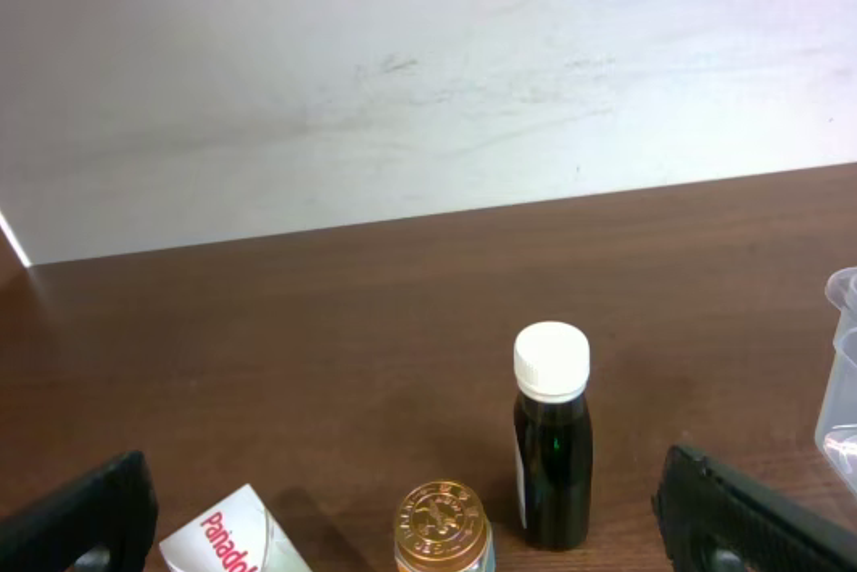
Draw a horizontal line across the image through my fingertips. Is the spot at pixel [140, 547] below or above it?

Below.

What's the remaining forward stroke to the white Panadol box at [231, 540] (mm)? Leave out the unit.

100

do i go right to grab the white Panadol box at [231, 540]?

No.

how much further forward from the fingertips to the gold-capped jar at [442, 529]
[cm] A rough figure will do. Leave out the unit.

8

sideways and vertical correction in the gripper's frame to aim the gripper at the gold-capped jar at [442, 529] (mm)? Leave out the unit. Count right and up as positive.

14, -109

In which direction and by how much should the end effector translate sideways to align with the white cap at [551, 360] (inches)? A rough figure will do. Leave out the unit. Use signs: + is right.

2

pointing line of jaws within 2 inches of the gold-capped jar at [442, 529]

No.

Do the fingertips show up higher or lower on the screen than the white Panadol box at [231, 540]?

Higher.

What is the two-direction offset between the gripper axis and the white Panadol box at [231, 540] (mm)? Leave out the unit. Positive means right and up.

-85, -145

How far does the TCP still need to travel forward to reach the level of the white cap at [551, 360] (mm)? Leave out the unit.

103

